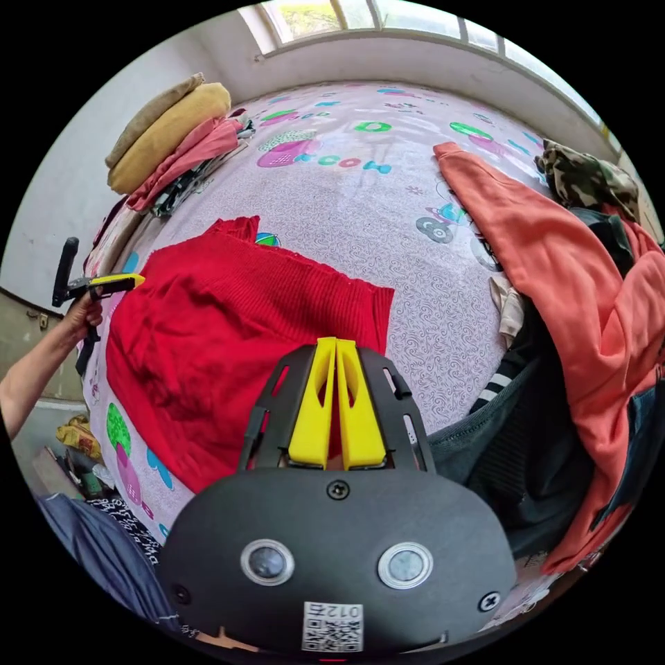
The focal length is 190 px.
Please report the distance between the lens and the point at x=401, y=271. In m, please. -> 0.254
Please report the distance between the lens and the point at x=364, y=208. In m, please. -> 0.289
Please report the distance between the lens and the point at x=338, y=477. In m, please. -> 0.049
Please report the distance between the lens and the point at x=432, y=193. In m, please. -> 0.276
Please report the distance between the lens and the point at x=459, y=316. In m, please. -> 0.227
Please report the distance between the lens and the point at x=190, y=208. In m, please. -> 0.408
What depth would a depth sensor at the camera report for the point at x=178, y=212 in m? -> 0.424
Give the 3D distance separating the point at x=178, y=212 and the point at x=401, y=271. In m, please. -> 0.696
